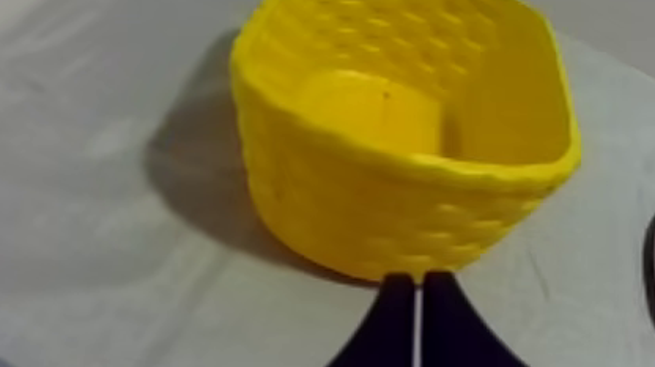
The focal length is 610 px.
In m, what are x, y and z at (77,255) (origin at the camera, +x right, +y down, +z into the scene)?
(-0.147, 0.043, 0.335)

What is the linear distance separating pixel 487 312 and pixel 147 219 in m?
0.214

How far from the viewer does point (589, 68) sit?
2.017ft

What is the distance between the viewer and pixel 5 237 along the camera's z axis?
0.332 metres

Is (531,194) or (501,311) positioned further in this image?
(501,311)

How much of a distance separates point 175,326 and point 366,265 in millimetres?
111

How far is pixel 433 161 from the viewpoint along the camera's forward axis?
27.7 cm

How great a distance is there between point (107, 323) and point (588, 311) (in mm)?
293

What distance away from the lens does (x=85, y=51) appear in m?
0.470

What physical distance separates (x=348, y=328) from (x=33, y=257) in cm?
18.8

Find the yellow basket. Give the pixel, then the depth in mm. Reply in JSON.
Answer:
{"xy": [402, 118], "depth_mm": 471}

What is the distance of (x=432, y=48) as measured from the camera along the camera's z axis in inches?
18.59

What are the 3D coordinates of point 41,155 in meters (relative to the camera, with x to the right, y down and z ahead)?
(-0.196, -0.017, 0.382)

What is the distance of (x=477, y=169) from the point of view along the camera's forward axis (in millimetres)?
281

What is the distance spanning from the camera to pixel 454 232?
0.314m

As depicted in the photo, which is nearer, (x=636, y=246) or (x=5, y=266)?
(x=5, y=266)

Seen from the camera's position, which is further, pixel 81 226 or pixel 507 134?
pixel 507 134

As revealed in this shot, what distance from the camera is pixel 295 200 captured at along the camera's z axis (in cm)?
31.9
